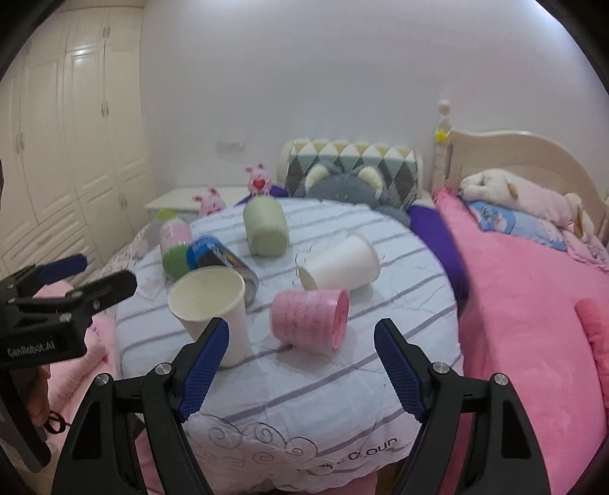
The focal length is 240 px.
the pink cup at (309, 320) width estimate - 5.8 centimeters
